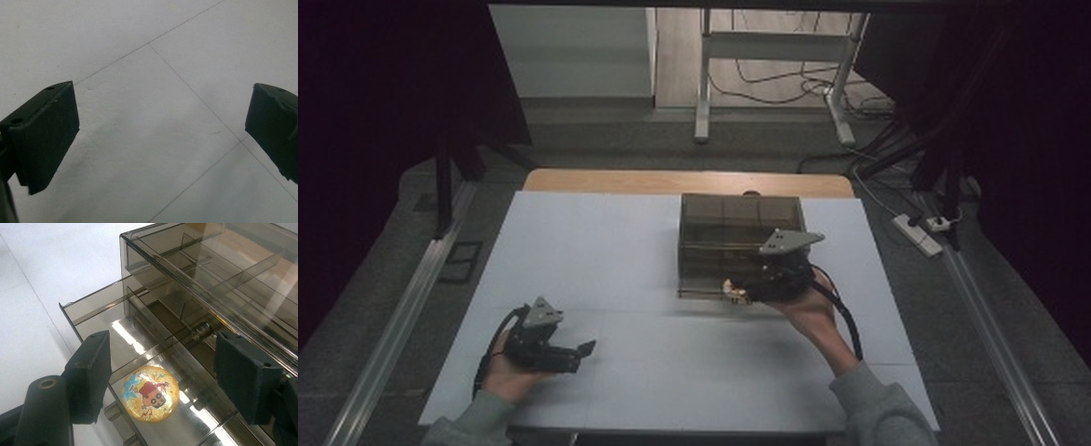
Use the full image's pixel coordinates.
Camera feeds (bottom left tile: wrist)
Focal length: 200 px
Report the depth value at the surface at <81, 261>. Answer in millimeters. It's 309 millimeters away.
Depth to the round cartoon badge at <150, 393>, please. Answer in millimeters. Estimated at 149 millimeters.
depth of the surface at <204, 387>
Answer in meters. Around 0.194 meters.
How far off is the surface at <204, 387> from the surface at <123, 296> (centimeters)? 11.8 centimeters
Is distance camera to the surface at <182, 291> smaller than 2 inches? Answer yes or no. no
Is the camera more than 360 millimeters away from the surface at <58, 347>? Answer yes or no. no
